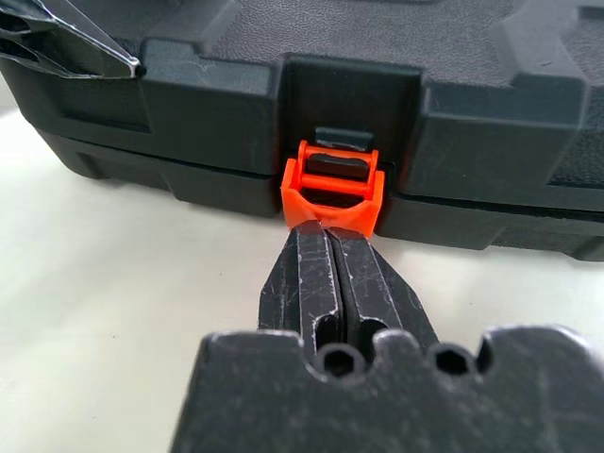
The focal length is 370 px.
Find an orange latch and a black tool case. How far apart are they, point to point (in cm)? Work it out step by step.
Orange latch: pixel (307, 191), depth ≈ 11.0 cm
Black tool case: pixel (190, 98), depth ≈ 10.0 cm
Gap across the image ≈ 4.0 cm
Depth gap = 11.0 - 10.0 = 1.0 cm
Straight-line distance = √(gap across the image² + depth gap²) = √(4.0² + 1.0²) = 4.1 cm
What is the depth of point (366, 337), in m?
0.062
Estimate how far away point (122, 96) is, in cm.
10.6
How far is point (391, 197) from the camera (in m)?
0.111
